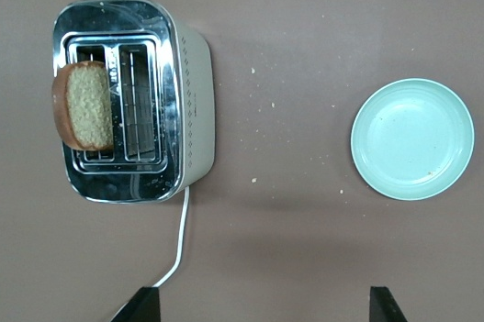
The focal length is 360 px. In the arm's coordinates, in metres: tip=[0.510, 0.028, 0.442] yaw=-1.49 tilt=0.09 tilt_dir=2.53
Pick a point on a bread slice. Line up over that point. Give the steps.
Bread slice: pixel (82, 110)
Where the gripper would land: (297, 154)
Error right in the picture ≈ -0.236 m
Error up in the picture ≈ 0.085 m
Picture right, in the arm's axes = (cos(yaw), sin(yaw)) = (cos(-1.49), sin(-1.49)) = (0.081, -0.997)
Picture up, in the arm's axes = (-sin(yaw), cos(yaw)) = (0.997, 0.081)
Move = error right * picture right + error up * picture up = -0.236 * (0.081, -0.997) + 0.085 * (0.997, 0.081) = (0.066, 0.242) m
New position = tip + move = (0.510, 0.028) + (0.066, 0.242) = (0.576, 0.270) m
Distance to move = sqrt(0.066^2 + 0.242^2) = 0.251 m
Lined up to begin with (within 0.02 m)? 0.251 >= 0.02, so no
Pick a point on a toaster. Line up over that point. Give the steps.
Toaster: pixel (155, 59)
Where the gripper would land: (297, 154)
Error right in the picture ≈ -0.157 m
Error up in the picture ≈ 0.142 m
Picture right, in the arm's axes = (cos(yaw), sin(yaw)) = (cos(-1.49), sin(-1.49)) = (0.081, -0.997)
Picture up, in the arm's axes = (-sin(yaw), cos(yaw)) = (0.997, 0.081)
Move = error right * picture right + error up * picture up = -0.157 * (0.081, -0.997) + 0.142 * (0.997, 0.081) = (0.129, 0.168) m
New position = tip + move = (0.510, 0.028) + (0.129, 0.168) = (0.639, 0.196) m
Distance to move = sqrt(0.129^2 + 0.168^2) = 0.212 m
Lined up to begin with (within 0.02 m)? 0.212 >= 0.02, so no
